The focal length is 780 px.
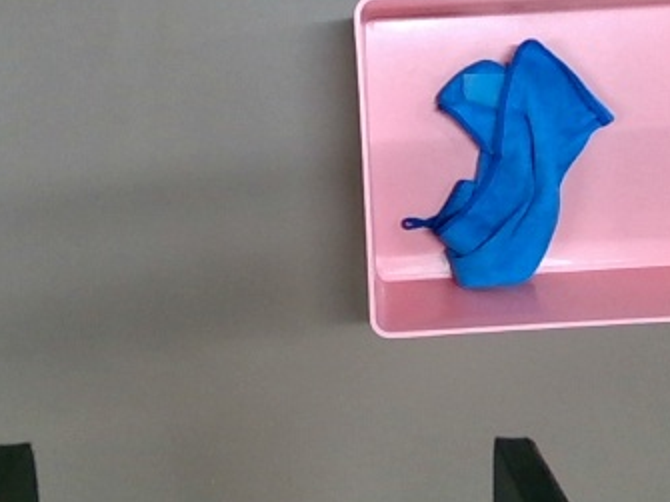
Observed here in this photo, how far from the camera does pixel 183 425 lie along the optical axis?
0.69 metres

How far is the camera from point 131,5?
23.30 inches

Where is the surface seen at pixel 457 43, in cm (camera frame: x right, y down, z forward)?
(9.6, -16.5, 60.1)

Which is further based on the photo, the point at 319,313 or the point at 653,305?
the point at 319,313

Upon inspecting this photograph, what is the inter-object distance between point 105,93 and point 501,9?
31.9 cm

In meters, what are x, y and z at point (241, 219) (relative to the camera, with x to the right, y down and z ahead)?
(-0.078, -0.027, 0.639)

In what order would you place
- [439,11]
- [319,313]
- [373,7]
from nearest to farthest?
[373,7], [439,11], [319,313]

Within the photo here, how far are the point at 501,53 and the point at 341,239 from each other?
0.20 m

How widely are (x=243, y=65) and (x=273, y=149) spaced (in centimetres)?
7.2

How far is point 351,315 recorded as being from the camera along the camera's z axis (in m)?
0.66

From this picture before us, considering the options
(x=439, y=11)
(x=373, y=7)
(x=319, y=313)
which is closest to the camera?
(x=373, y=7)

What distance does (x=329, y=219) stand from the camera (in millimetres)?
640

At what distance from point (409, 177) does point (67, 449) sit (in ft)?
1.26

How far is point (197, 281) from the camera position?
653 mm

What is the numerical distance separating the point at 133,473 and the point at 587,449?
15.68 inches

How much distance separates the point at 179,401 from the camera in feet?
2.24

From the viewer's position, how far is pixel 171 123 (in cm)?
61.7

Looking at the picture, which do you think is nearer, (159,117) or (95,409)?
(159,117)

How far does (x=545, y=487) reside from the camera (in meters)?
0.13

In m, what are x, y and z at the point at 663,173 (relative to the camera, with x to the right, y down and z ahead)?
(0.266, -0.064, 0.629)

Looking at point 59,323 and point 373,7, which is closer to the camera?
point 373,7

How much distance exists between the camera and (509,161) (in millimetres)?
601

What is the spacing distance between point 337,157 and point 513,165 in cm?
13.9
